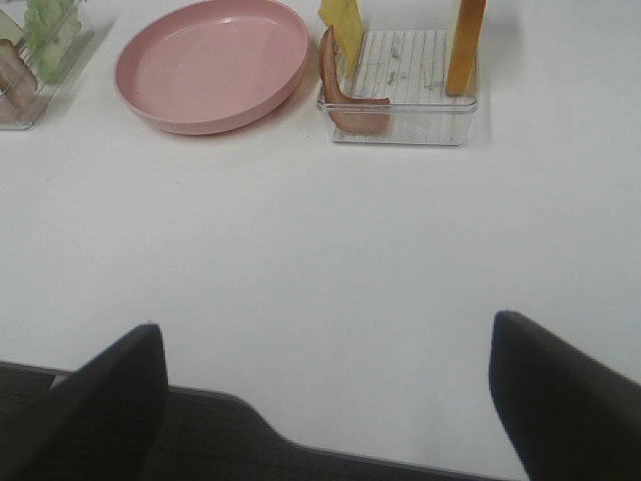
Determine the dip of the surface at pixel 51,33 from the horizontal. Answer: ~86 degrees.
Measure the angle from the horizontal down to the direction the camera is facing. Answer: ~56 degrees.
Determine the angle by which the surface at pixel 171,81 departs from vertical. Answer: ~88 degrees.
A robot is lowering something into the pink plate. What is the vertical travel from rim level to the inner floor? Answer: ~0.9 inches.
